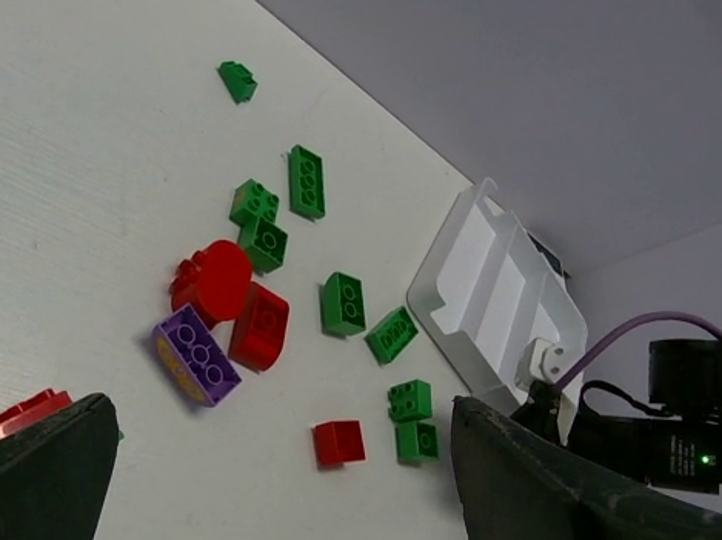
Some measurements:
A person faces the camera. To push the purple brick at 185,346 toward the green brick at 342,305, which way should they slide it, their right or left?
left
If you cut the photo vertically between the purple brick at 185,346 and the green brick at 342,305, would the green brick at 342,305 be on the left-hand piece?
no
